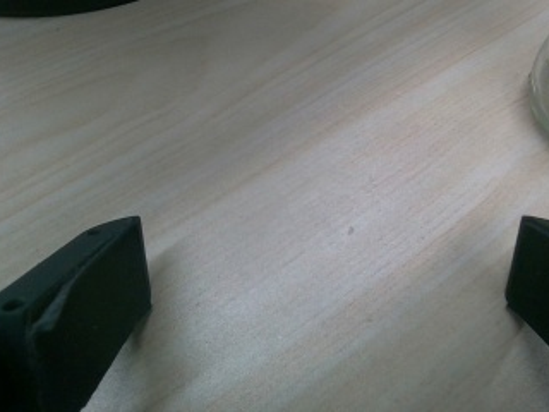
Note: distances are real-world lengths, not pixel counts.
Question: For the log: distance between the spot at (16,222) and the spot at (448,248)?
Answer: approx. 12.6 centimeters

Question: 4.6 centimeters: is the spot at (314,313) farther than that from the camera? Return a boolean.
Answer: true

Question: What is the depth value of the spot at (508,160)?
Answer: approx. 11.6 centimeters

Question: What depth would a depth sensor at the camera report for the spot at (448,248)?
Answer: approx. 10.3 centimeters

Question: depth from camera for the spot at (16,222)
Answer: approx. 11.3 centimeters

Question: Where along the depth axis is the spot at (494,328), counting from the camera?
Answer: approx. 9.3 centimeters

Question: Estimate the true distance between the spot at (177,323) and the spot at (280,332).
Answer: approx. 2.7 centimeters

Question: depth from camera for the spot at (177,323)
Answer: approx. 9.7 centimeters

